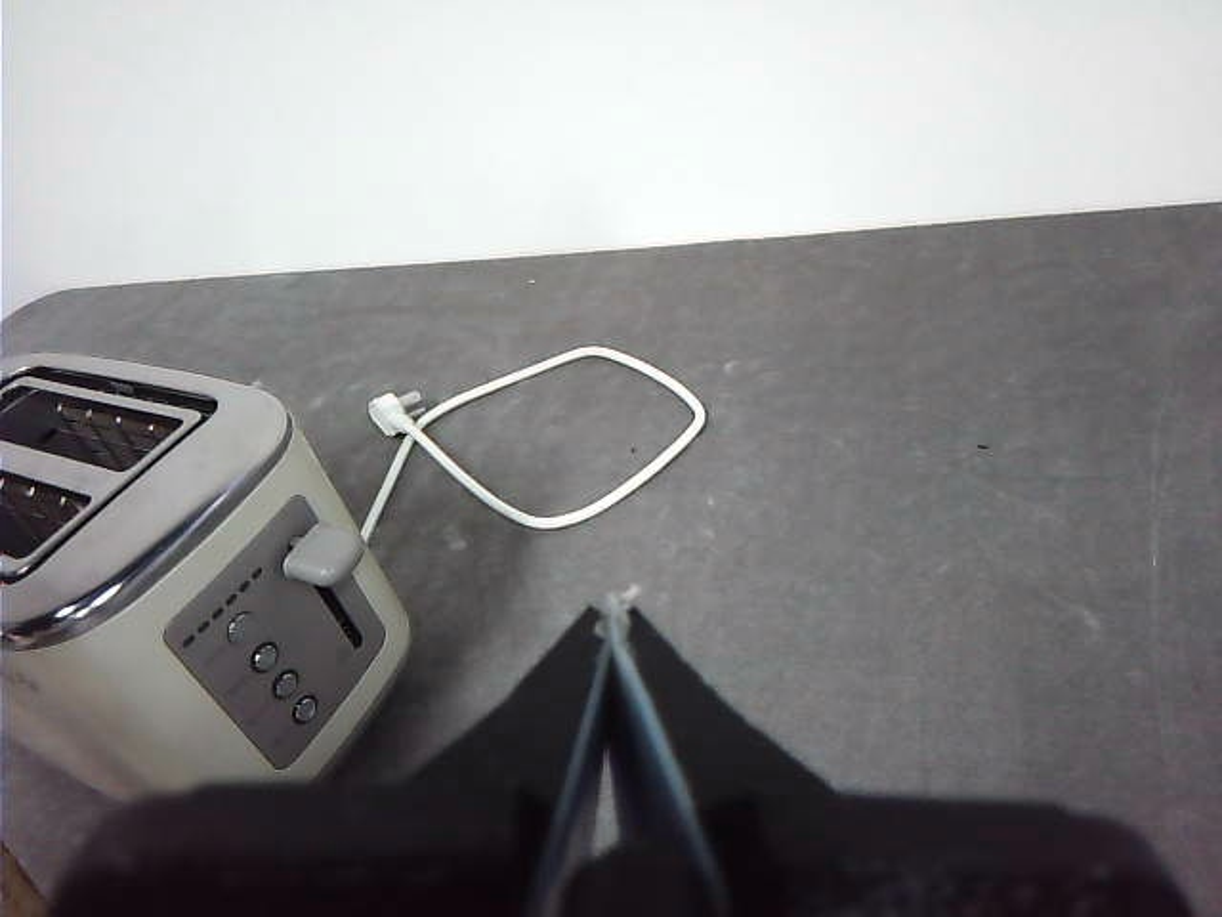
breadth of the grey lever button:
3.1 centimetres
the cream toaster depth (from camera):
33.9 centimetres
